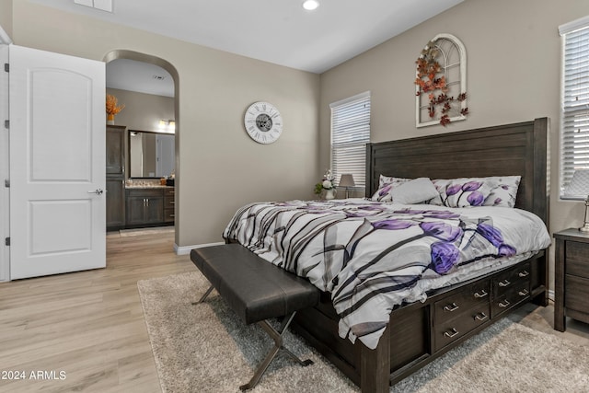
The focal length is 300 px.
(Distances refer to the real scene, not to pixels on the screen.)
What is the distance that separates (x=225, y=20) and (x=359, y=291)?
11.4 feet

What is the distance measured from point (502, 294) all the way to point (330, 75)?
4.06 metres

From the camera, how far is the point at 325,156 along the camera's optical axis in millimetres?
5156

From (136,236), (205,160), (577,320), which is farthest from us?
(136,236)

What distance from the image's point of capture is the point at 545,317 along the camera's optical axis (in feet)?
7.45

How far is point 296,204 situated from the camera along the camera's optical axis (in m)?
2.85

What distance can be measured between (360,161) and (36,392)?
13.3ft

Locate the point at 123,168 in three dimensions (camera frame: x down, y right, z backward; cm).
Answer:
(-52, -324, -568)

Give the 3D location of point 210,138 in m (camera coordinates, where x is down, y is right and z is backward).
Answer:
(-0.82, -1.19, -4.23)

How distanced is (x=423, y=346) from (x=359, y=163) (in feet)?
10.6

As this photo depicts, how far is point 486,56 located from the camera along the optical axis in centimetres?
297

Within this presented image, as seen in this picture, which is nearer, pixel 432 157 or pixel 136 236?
pixel 432 157

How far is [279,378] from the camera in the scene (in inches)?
61.0

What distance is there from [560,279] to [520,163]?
1.06 m

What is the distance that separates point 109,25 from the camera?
3.54 metres

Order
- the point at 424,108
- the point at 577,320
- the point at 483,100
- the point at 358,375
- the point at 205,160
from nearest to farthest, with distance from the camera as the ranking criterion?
the point at 358,375, the point at 577,320, the point at 483,100, the point at 424,108, the point at 205,160

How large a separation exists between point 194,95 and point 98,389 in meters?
3.53

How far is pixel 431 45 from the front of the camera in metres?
3.41

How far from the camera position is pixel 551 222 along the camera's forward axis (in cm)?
254

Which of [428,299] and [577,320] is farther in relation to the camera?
[577,320]

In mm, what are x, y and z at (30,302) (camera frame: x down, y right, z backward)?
(875, -2179, -2477)

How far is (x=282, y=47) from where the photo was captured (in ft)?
13.7

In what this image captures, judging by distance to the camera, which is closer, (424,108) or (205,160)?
(424,108)
